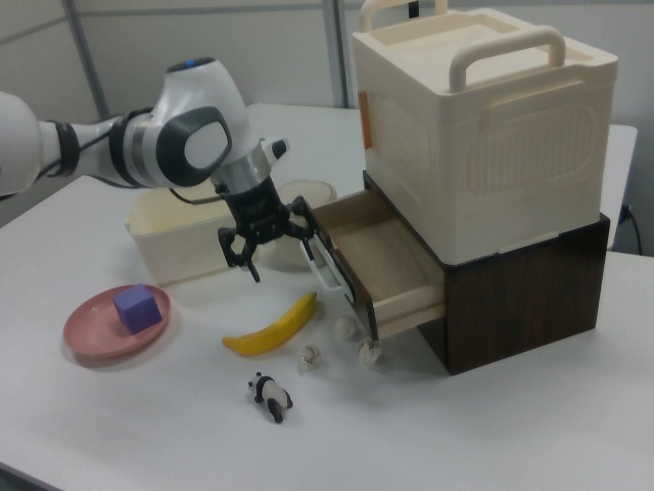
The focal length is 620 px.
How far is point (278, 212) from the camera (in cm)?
91.8
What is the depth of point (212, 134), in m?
0.761
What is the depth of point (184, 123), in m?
0.741
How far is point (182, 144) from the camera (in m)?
0.733
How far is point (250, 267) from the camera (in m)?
0.955
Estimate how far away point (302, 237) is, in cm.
94.7
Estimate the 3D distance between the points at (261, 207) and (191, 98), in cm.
18.7
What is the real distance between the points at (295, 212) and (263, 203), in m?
0.069
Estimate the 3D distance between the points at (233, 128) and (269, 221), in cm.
16.5
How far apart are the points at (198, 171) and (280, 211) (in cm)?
18.9
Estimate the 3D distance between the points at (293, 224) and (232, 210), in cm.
10.9
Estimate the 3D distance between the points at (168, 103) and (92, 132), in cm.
10.8
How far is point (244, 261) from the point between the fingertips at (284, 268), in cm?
7.0
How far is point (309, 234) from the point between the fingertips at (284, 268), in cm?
7.2
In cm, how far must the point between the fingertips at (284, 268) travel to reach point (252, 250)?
7.2
